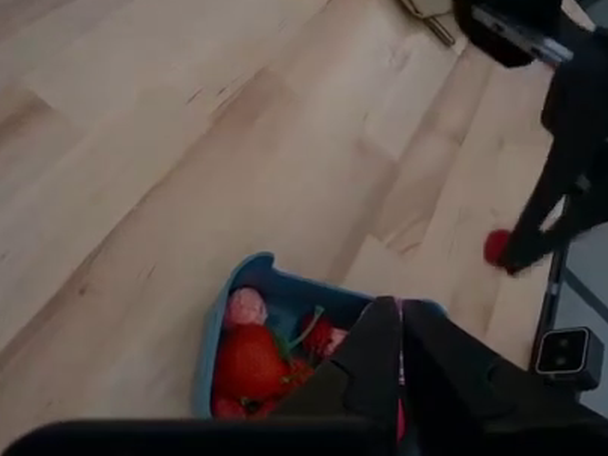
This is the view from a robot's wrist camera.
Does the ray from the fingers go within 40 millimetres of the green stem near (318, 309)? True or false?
false
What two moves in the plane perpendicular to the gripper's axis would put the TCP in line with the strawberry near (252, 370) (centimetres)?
6.5 to the left, 9.9 down
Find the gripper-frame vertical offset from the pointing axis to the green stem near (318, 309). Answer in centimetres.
9.2 down
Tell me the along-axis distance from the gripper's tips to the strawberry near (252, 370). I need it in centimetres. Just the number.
12.5
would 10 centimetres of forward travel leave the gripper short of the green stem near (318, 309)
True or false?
true
